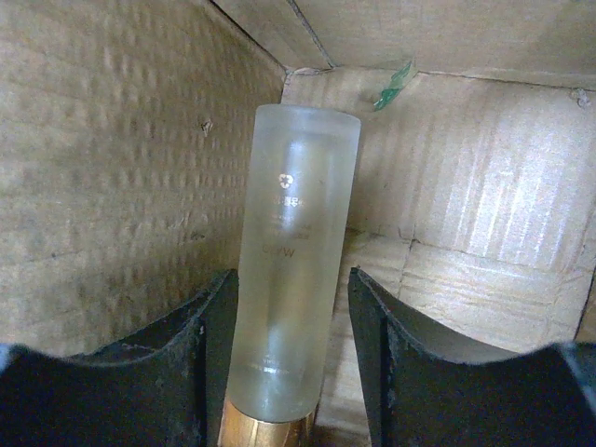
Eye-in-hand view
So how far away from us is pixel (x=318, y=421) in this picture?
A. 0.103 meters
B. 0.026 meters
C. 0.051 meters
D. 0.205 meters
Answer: D.
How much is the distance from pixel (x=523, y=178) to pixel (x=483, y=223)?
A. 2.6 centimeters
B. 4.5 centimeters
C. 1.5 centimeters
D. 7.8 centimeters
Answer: A.
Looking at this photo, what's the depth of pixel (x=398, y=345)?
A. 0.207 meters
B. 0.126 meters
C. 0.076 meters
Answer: C.
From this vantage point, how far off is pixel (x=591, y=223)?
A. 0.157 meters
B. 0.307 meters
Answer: A.
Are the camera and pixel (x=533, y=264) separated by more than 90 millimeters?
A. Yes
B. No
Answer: A.
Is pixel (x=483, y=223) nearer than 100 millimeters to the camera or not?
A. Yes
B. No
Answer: B.
